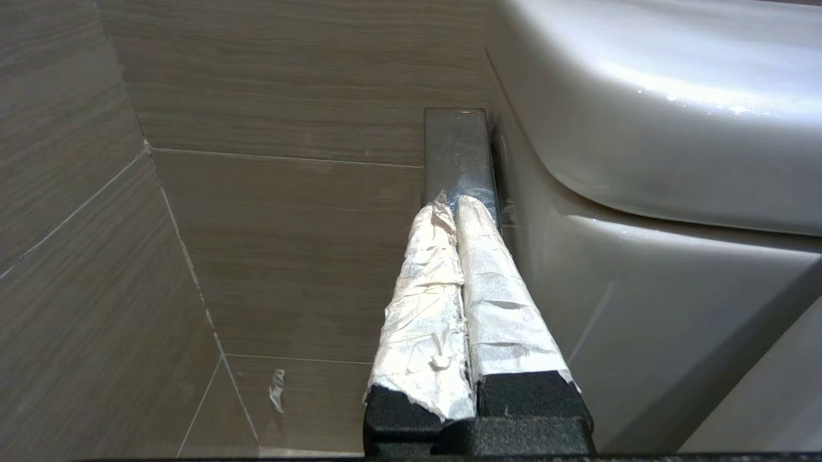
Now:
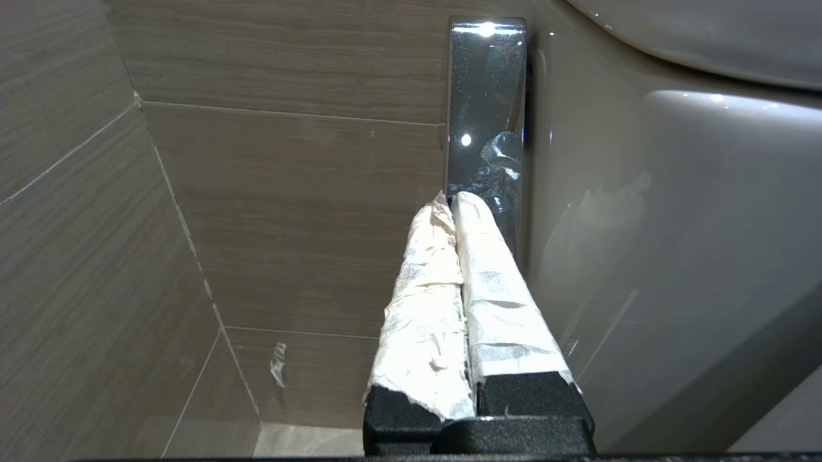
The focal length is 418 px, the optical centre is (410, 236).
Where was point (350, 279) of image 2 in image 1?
[346, 308]
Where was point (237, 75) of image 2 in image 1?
[240, 124]
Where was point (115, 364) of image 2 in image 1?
[124, 396]
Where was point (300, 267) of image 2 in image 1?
[298, 297]
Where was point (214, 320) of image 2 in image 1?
[215, 348]
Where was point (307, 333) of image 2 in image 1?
[305, 359]
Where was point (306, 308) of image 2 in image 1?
[304, 336]
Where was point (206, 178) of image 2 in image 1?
[210, 216]
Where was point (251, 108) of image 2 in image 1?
[253, 153]
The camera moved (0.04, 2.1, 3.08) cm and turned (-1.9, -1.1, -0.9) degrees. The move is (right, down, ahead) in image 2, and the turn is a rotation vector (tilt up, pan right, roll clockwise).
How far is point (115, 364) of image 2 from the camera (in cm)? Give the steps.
Match in image 1: (124, 396)
Lens distortion: small
With the camera's turn undone = (124, 396) rotated by (1.9, 1.1, 0.9) degrees = (137, 374)
Shift in x = 137 - 115 = 22 px
Pixels from centre = 137 - 410 = -273 px
Depth = (focal length × move right - pixels from centre × move ahead) / shift = (418 × 0.04 - (-273) × 3.08) / 22 = (16.72 - (-840.84)) / 22 = 857.56 / 22 = 39.0 cm
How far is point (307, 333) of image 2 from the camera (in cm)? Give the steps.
Match in image 1: (305, 359)
Lens distortion: small
With the camera's turn undone = (305, 359) rotated by (1.9, 1.1, 0.9) degrees = (313, 342)
Shift in y = 342 - 333 = 9 px, too small to triangulate
Depth ≈ 59.3 cm
